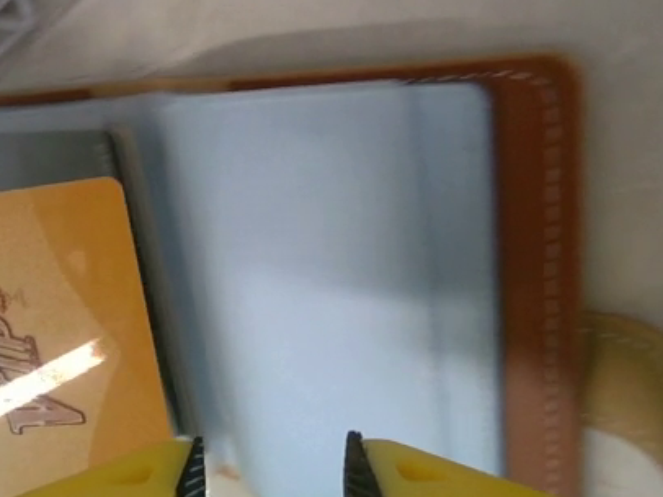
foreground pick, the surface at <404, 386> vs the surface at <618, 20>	the surface at <618, 20>
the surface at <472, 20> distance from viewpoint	9.7 cm
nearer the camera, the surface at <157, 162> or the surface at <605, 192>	the surface at <605, 192>
